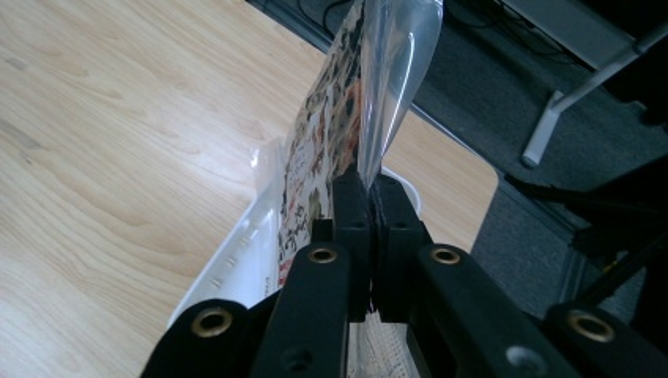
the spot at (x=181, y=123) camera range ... 15.9in
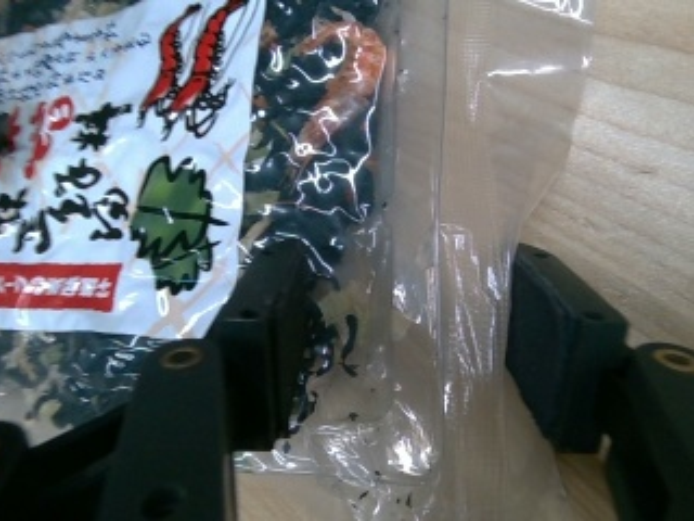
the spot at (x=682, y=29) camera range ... 4.1in
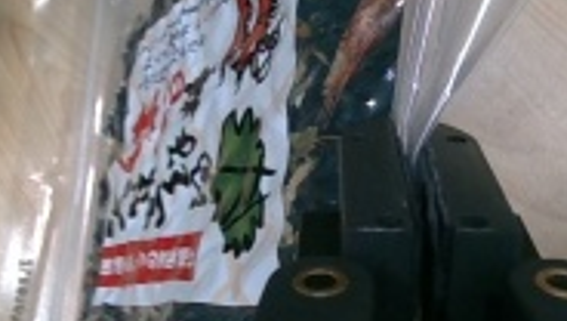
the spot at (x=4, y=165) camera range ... 11.5in
